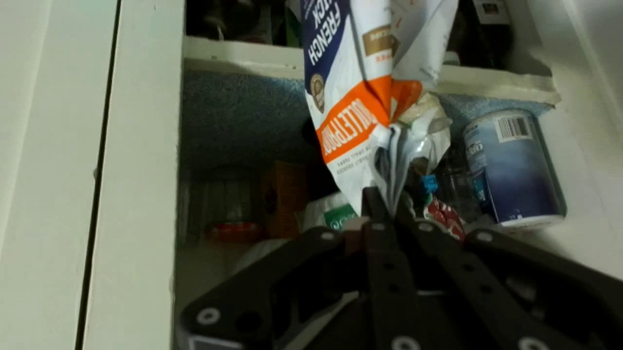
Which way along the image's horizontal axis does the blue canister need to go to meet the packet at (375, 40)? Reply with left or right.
Left.
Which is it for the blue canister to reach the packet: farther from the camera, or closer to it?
Closer.
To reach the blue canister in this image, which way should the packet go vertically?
Down.
